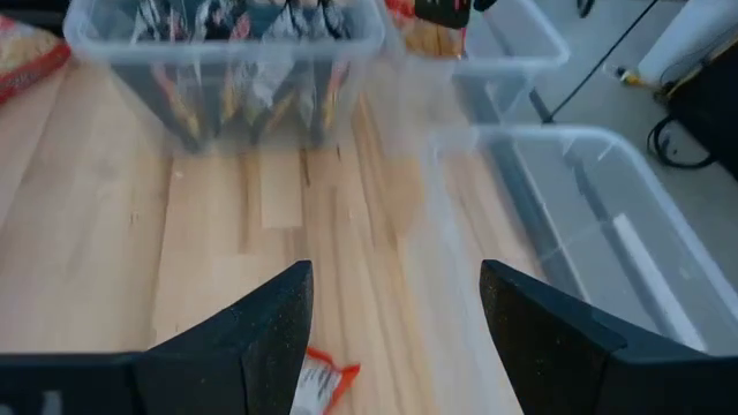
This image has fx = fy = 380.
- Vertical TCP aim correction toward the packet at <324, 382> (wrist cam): down
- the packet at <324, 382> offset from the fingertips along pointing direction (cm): 12.5
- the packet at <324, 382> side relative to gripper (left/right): left
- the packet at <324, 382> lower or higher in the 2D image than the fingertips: lower
